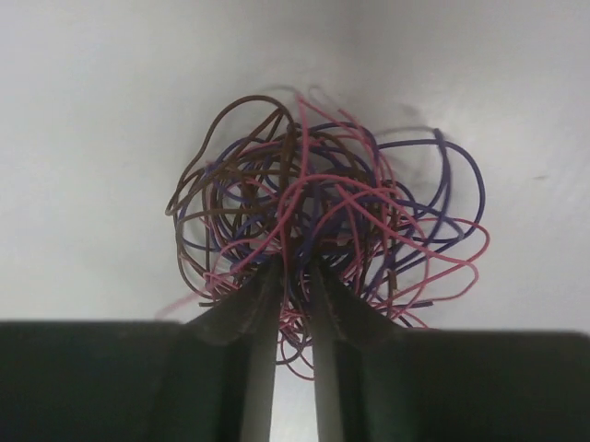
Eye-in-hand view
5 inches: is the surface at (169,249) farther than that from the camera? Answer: yes
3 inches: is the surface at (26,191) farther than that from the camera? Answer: yes
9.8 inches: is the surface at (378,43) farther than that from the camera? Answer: no
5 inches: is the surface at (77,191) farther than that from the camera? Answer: yes
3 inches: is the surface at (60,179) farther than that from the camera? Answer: yes
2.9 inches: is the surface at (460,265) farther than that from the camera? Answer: yes
